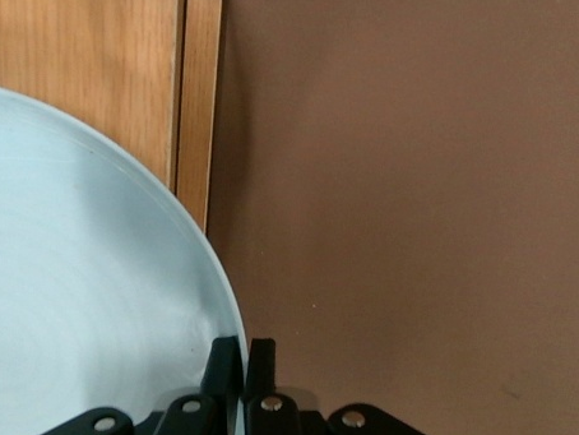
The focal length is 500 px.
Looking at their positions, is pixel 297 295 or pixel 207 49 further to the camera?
pixel 297 295

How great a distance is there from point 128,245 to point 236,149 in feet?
0.564

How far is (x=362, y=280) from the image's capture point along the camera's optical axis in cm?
35.7

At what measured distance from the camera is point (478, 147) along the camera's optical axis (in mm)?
326

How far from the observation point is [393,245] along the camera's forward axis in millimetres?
349

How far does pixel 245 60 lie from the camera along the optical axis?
29.8 cm

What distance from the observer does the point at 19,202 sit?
149 mm

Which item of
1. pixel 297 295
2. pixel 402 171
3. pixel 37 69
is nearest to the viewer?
pixel 37 69

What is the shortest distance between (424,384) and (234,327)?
0.935 feet

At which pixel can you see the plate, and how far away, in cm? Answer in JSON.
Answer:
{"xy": [19, 300], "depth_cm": 16.1}

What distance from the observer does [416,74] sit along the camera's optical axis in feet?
1.007

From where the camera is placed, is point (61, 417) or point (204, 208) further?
point (204, 208)

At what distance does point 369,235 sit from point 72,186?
0.232 metres

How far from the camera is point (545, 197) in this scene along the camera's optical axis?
0.341 m

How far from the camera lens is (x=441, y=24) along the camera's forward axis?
0.974ft

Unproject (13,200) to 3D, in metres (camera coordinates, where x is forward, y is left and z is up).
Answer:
(0.149, 0.085, 0.005)

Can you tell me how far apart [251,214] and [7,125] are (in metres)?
0.204

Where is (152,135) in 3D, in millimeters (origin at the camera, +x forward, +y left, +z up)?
(150, 42, 25)
